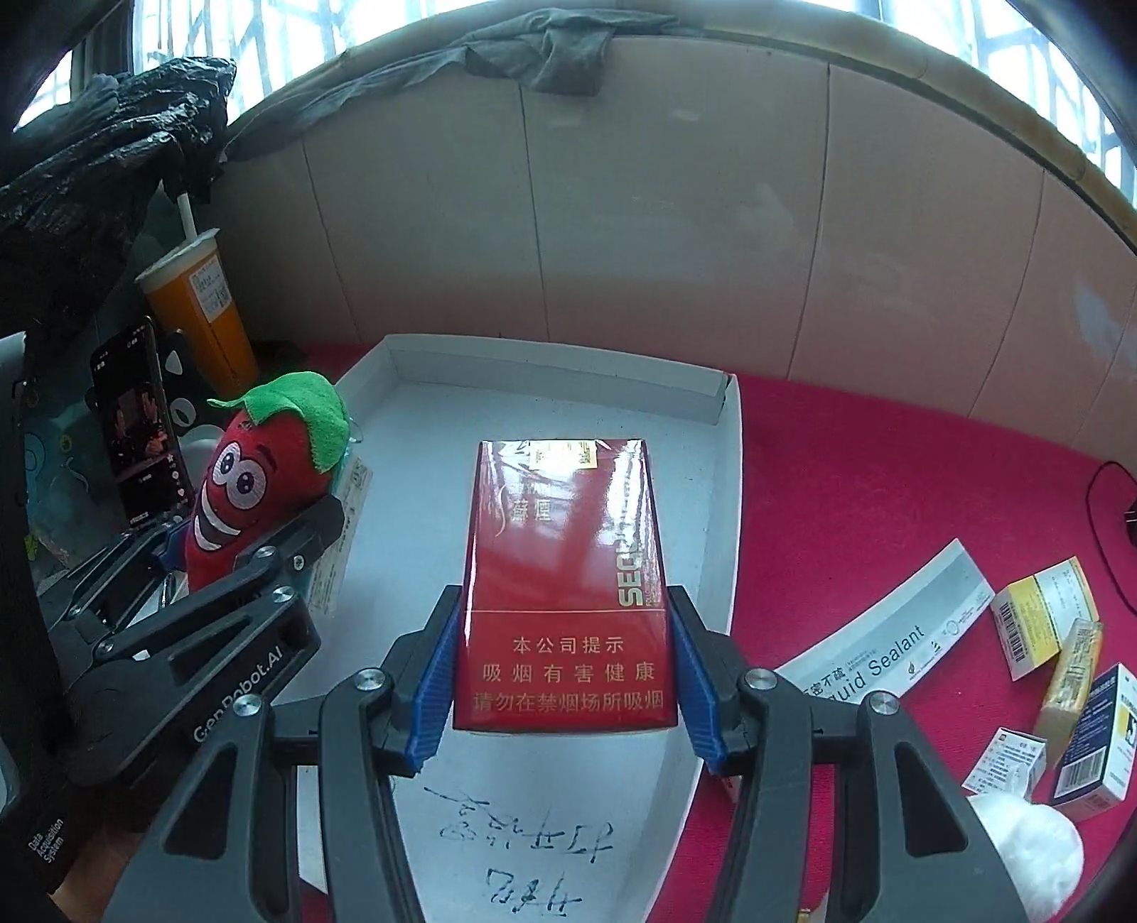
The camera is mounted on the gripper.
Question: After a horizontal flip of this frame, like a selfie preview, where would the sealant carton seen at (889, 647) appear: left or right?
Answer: left

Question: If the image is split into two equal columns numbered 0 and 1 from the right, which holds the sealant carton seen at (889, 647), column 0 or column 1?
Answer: column 0

